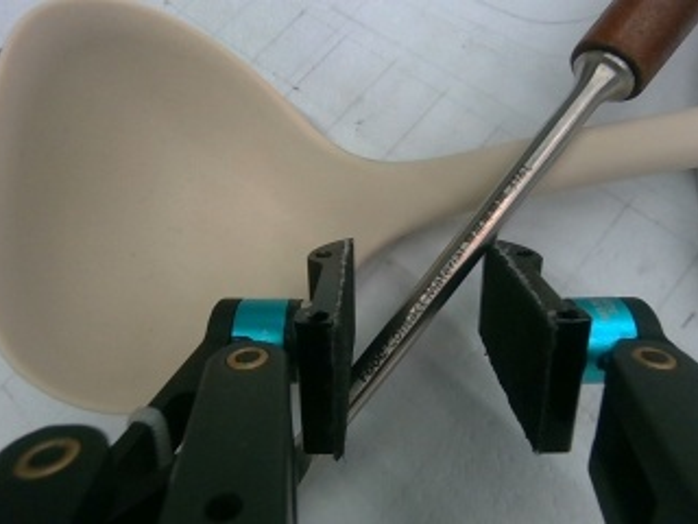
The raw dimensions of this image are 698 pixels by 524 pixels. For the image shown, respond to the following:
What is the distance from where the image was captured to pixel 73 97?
9.7 cm

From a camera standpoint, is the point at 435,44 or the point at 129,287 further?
the point at 435,44

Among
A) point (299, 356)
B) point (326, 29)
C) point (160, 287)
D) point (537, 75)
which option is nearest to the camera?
point (299, 356)

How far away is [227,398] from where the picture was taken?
6.0 centimetres

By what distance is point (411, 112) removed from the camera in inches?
5.37

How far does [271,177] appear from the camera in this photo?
0.415 ft

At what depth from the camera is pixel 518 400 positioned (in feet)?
0.256

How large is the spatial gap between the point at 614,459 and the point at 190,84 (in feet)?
0.373

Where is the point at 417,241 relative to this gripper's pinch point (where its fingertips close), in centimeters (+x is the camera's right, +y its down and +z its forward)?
(0.4, -1.2, 1.1)

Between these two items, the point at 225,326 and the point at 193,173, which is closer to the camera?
the point at 225,326

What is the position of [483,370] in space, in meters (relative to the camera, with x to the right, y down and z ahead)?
(0.032, 0.025, 0.110)

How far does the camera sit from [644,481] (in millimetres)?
56

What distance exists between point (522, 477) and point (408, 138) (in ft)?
0.297

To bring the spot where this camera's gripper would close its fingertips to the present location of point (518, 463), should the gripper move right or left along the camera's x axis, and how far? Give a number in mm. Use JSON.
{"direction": "right", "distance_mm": 23}

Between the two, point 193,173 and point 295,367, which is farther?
point 193,173

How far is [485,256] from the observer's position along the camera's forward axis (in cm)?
9.0

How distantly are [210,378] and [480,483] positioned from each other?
70mm

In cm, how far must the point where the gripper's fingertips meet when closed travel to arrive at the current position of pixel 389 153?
4.3

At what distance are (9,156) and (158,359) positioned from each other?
44mm

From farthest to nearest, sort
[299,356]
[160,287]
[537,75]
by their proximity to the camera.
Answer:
[537,75], [160,287], [299,356]

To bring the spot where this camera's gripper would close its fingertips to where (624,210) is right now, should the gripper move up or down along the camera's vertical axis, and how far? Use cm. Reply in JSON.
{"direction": "up", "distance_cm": 1.9}

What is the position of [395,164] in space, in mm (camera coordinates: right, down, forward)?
(12, -24, 117)

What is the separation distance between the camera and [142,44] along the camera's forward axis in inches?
4.20

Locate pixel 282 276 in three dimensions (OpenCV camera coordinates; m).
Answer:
(-0.015, 0.003, 0.109)

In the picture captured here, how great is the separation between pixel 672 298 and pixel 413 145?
0.247 ft

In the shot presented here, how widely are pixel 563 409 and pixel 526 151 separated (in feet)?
0.185

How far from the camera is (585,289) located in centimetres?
11.1
